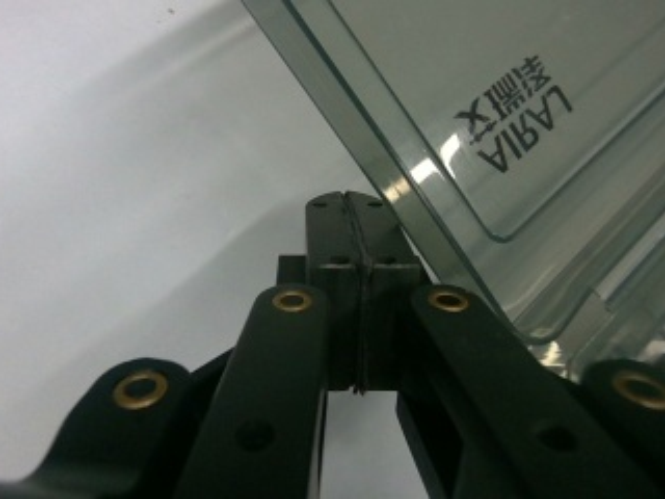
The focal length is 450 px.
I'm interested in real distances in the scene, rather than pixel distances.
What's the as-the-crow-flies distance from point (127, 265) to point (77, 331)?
roughly 1.8 centimeters
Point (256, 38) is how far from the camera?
12.4 centimeters from the camera.
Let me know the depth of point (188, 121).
11.5 centimeters.
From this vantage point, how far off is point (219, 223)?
The depth is 11.0 centimeters.
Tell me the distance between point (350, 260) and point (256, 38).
Roughly 7.7 centimeters.
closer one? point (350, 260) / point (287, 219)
That would be point (350, 260).
